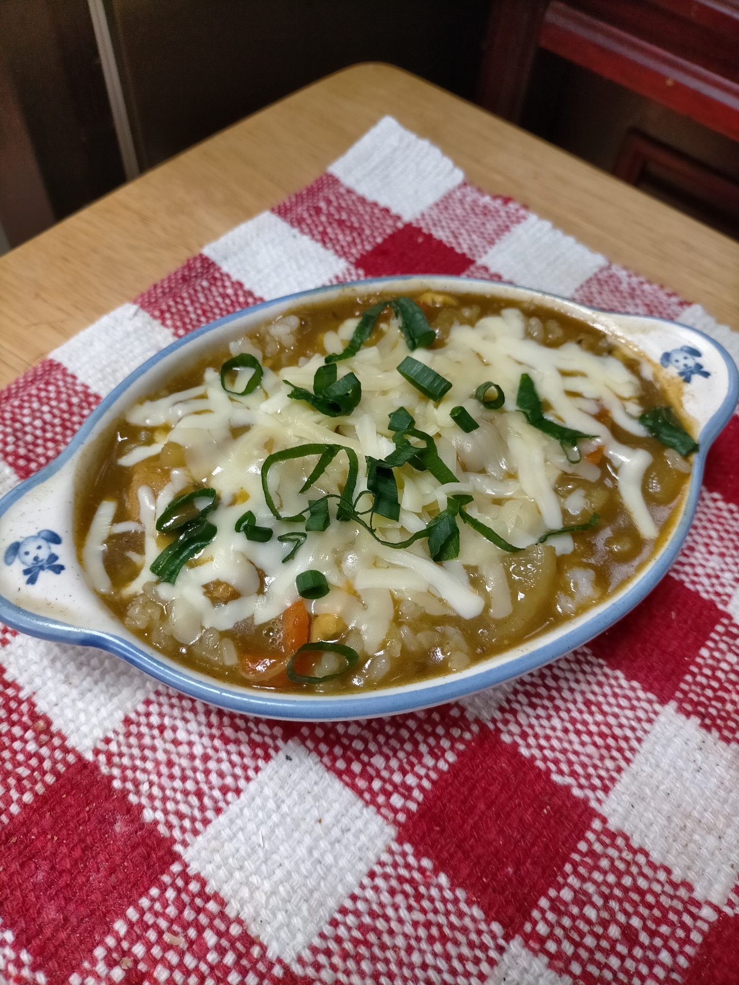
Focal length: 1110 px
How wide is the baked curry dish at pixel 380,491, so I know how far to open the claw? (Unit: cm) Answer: around 10.5cm
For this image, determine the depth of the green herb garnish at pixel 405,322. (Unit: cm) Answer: around 33.8cm
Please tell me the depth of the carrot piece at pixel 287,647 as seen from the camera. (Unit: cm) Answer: around 28.1cm
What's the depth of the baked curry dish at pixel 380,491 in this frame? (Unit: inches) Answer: around 11.6in
